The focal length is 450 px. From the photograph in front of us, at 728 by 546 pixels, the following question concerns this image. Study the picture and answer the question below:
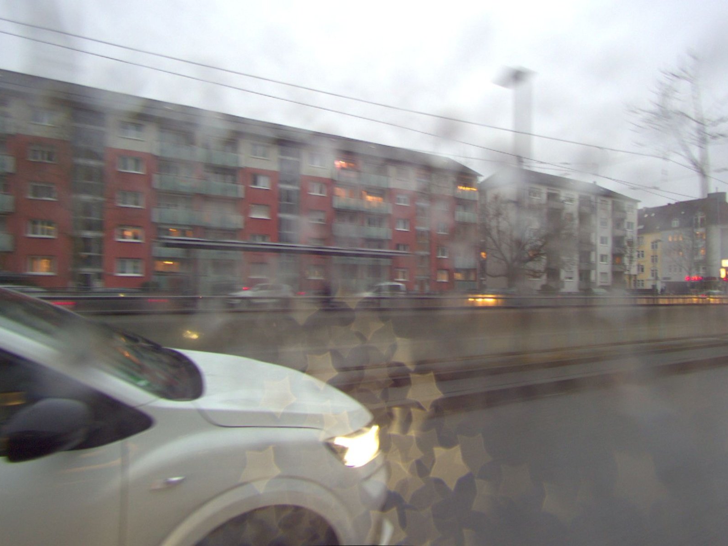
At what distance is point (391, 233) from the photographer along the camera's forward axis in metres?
48.2

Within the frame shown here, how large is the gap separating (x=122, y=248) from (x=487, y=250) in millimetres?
46309

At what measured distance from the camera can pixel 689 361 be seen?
315 inches

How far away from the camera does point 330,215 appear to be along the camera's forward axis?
44388mm

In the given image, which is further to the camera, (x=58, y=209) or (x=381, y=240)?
(x=381, y=240)

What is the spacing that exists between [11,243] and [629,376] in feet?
125

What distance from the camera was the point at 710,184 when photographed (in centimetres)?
1155

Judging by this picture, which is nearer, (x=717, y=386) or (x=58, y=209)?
(x=717, y=386)

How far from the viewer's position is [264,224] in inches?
1612

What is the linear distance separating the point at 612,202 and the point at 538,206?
84.1 feet

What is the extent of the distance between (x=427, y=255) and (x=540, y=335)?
146 feet

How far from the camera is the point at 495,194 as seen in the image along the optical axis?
56.3 metres

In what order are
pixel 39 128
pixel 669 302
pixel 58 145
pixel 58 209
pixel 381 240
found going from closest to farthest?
1. pixel 39 128
2. pixel 669 302
3. pixel 58 145
4. pixel 58 209
5. pixel 381 240

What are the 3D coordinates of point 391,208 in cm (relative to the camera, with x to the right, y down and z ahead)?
(299, -667, 4831)

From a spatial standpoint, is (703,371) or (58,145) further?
(58,145)

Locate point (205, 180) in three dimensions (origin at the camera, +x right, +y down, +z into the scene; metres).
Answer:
(-13.52, -7.54, 38.19)

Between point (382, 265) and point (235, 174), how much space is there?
25233 mm

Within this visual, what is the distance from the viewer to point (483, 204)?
56052 mm

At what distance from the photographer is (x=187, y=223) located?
37.7 m

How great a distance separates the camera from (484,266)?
211 ft

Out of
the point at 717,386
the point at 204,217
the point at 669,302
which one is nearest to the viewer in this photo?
the point at 717,386

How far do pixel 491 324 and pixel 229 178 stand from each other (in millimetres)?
37550

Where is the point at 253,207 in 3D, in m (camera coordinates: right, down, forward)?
(-10.07, -5.74, 40.70)
